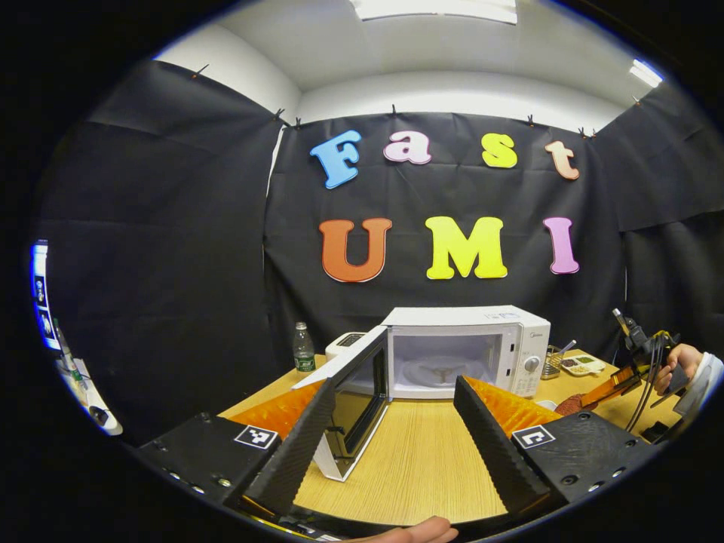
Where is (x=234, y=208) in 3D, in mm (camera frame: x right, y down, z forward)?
(-529, -285, 855)

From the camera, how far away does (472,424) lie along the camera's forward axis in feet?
0.305

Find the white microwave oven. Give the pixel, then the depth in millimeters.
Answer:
[467, 347], 547 millimeters

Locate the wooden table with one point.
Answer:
(418, 467)

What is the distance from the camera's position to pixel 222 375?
2.433 ft

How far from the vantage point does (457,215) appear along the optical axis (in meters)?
0.918

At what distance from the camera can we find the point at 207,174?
729 millimetres

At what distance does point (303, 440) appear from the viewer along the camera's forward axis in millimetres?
80

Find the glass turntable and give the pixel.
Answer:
(441,371)

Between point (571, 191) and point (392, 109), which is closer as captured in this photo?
point (571, 191)

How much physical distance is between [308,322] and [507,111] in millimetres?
1672

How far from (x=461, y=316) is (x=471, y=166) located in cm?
80.8

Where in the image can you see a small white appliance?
(347, 343)

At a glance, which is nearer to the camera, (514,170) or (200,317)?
(200,317)

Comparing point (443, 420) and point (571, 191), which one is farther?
point (571, 191)

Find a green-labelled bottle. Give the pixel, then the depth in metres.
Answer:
(303, 349), 0.607 metres

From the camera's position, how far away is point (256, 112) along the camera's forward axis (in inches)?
33.90

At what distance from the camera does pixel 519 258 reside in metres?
0.822

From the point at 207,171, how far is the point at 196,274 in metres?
0.444

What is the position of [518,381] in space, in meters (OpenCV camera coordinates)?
(0.342, 0.288, 0.406)

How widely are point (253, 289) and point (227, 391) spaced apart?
49.2 centimetres

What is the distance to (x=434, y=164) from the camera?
3.135ft
